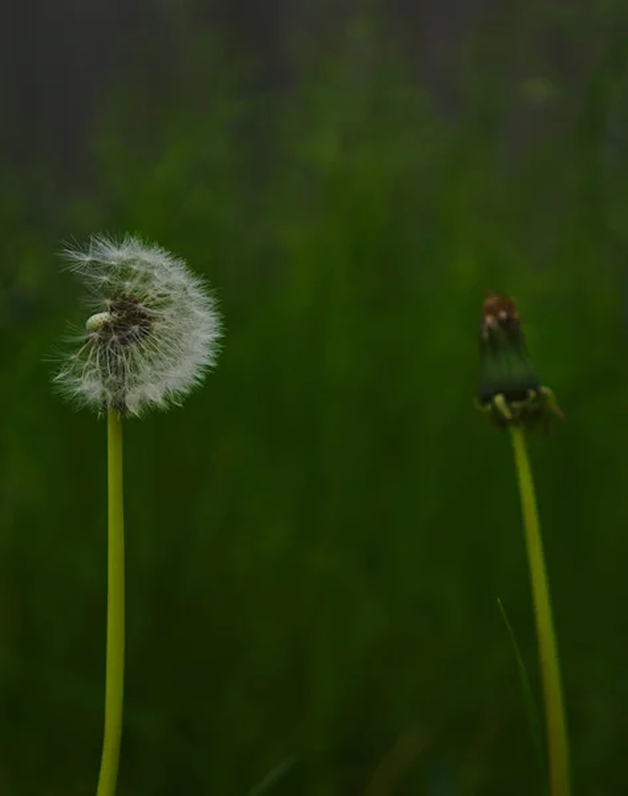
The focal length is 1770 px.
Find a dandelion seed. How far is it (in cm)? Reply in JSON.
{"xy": [138, 328], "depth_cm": 42.2}
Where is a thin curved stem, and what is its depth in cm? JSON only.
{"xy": [113, 612], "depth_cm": 39.2}
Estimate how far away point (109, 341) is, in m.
0.418
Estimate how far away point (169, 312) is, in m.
0.433
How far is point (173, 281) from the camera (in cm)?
44.1
